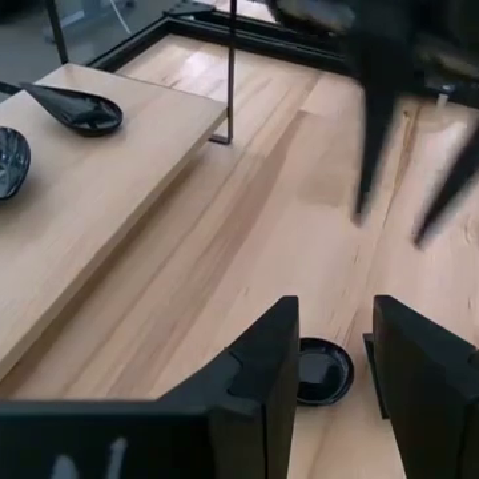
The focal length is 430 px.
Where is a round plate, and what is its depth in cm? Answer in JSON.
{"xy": [321, 370], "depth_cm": 29.7}
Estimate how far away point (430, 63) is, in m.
0.184
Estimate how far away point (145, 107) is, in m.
0.431
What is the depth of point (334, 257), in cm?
38.2
